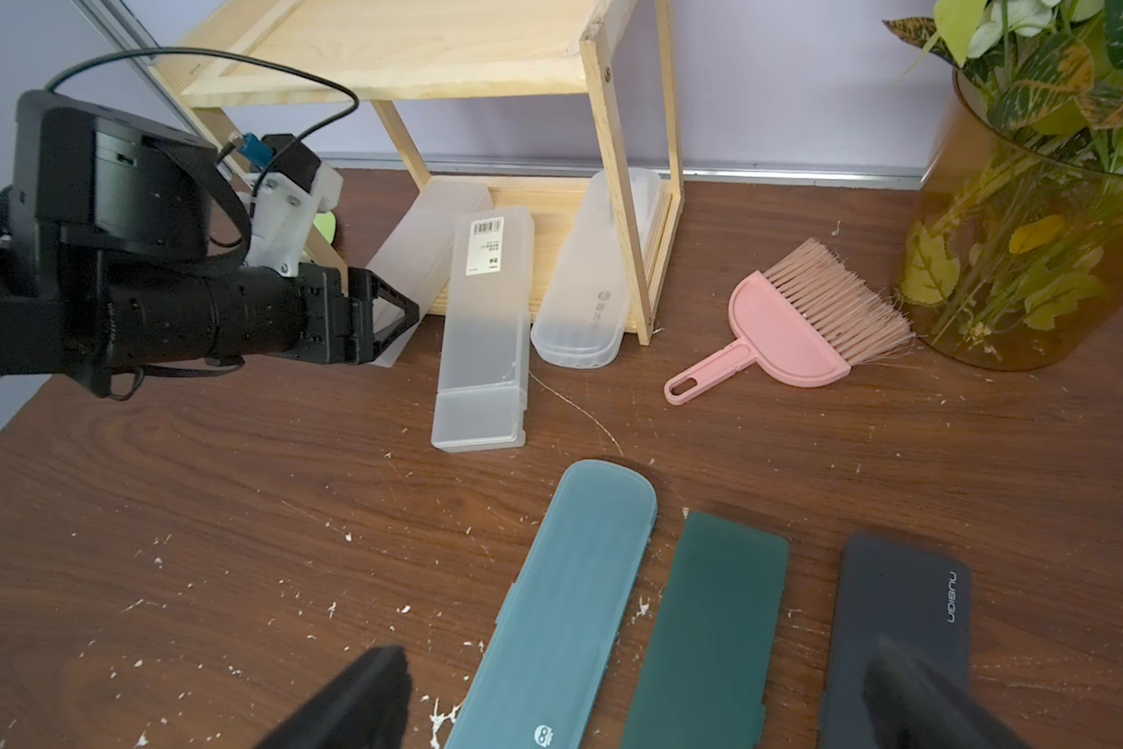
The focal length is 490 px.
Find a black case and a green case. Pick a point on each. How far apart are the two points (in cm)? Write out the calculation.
Black case: pixel (901, 596), depth ~ 29.4 cm
Green case: pixel (695, 710), depth ~ 28.3 cm
Difference in the image plane ~ 13.6 cm
Depth difference = 29.4 - 28.3 = 1.1 cm
Straight-line distance = sqrt(difference in the image plane**2 + depth difference**2) = sqrt(13.6**2 + 1.1**2) = 13.6 cm
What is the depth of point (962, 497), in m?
0.341
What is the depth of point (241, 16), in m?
0.352
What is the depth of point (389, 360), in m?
0.494
